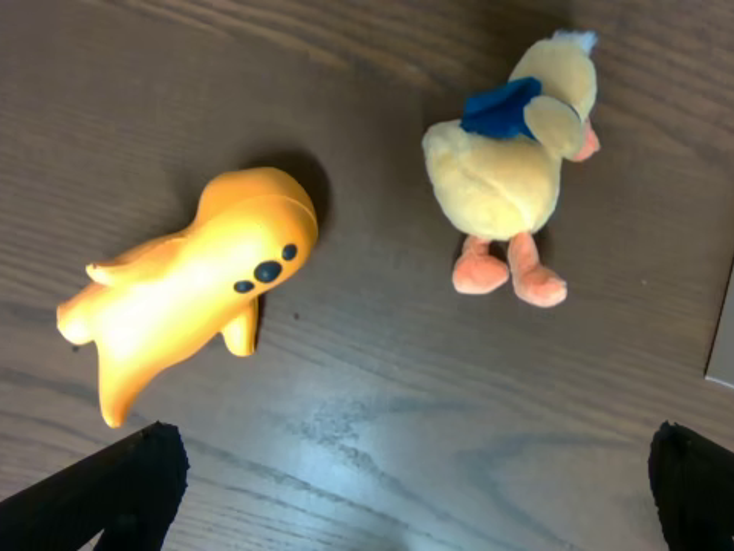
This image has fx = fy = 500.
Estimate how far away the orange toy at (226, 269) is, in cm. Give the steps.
Physical size ≈ 12.9 cm
Edges: (99, 358), (314, 209)
Size in pixels = √((314 − 99)² + (358 − 209)²) = 262 px
Distance from the camera = focal length × physical size / size in pixels = 500 × 12.9 / 262 = 24.6 cm
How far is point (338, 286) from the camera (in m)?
0.303
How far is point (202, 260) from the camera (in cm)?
23.9
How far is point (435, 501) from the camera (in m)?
0.305
